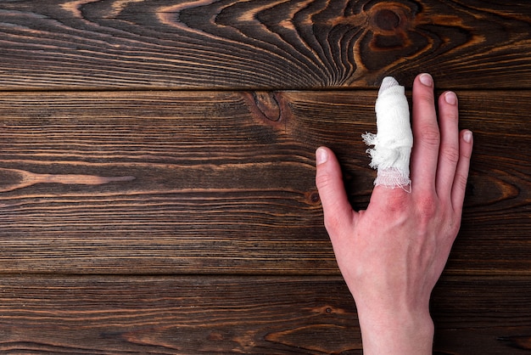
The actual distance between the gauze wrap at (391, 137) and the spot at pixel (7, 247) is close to 30.1 cm.
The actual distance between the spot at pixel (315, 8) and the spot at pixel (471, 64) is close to 12.4 cm.
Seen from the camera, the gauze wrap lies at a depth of 50.3 cm.
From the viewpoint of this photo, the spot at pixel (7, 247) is 53.9 cm away.
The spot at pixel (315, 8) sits 52.5 cm from the camera.
